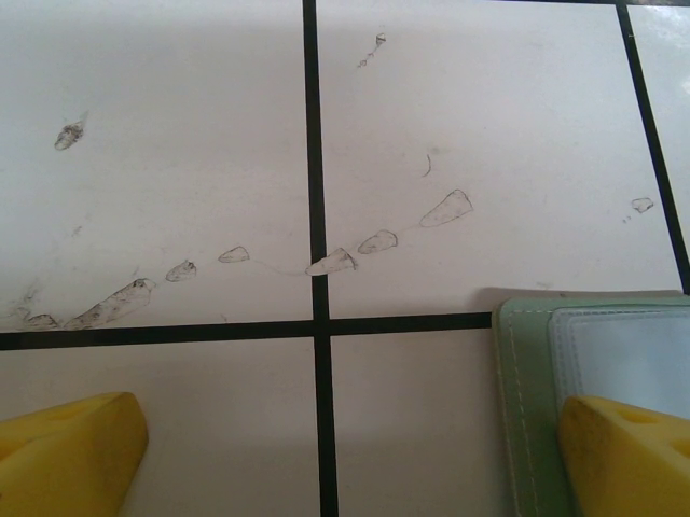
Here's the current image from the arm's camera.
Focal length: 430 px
Operator: What's the 3D distance the holder at (528, 377) to the spot at pixel (207, 299), in centimeters? A rough figure will do. Just the number.
Robot: 8
Operator: So how far away from us is the spot at pixel (529, 315) in this picture, in centimeters? A rough figure will do. Just the number.
Robot: 11
Operator: Depth reading at the spot at pixel (678, 362), in centimeters? A rough figure will do. Just the number.
Robot: 11
Operator: What is the distance between the camera and the spot at pixel (207, 299), in centimeters? A rough figure will do. Just the number.
Robot: 10
Operator: What's the distance to the holder at (528, 377) from the camera position, in centimeters? A rough figure will do. Just the number.
Robot: 10
Operator: The spot at pixel (137, 386) — depth, in centimeters? A rough figure will do. Just the number.
Robot: 10
Operator: How far is it from the spot at pixel (529, 315) over to the spot at pixel (442, 447), in centimeters? A rough figure will do. Just the number.
Robot: 4
Operator: What distance is the spot at pixel (442, 447) from the camera at, in centimeters? A rough figure will do. Just the number.
Robot: 10
